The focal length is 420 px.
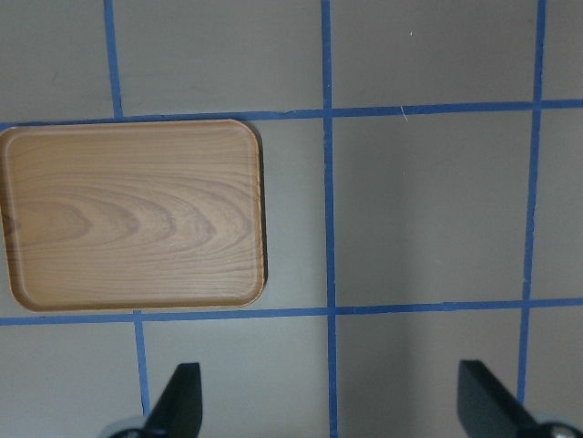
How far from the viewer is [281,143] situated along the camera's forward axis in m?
0.49

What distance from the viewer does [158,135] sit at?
490 mm

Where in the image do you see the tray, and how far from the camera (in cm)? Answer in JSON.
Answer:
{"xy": [131, 214], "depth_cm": 50.5}

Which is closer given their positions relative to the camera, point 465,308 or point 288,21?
point 288,21

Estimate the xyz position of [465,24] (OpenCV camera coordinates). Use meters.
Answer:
(0.190, -0.217, 0.470)

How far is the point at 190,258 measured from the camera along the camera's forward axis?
0.51 m

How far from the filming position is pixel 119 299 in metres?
0.52

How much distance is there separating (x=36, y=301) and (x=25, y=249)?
67 mm

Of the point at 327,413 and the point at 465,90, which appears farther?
the point at 327,413

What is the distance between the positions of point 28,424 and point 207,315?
0.28m

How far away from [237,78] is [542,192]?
0.38 metres

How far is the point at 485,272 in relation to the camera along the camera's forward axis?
517 mm

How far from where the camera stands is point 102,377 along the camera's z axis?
21.22 inches

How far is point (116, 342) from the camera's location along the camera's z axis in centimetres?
53.1

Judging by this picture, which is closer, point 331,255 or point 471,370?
point 471,370

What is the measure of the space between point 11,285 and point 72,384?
148 mm

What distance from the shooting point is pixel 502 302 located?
0.52m

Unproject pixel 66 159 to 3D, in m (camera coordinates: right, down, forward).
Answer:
(-0.270, -0.069, 0.494)
